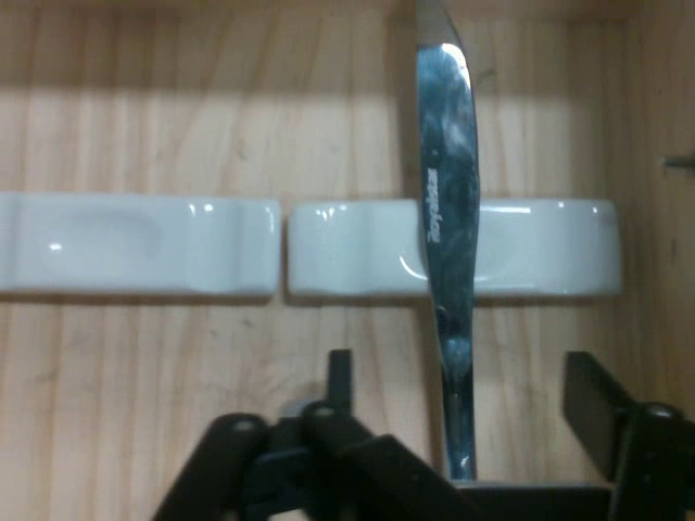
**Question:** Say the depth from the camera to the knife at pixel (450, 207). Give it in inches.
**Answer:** 8.6

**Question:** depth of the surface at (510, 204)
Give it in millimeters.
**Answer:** 225

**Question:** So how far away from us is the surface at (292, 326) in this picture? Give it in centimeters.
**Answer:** 22.6

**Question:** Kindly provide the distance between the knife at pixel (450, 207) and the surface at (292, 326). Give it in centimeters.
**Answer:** 6.7

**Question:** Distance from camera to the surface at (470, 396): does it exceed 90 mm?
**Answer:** Yes

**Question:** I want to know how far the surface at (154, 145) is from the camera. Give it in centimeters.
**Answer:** 23.1

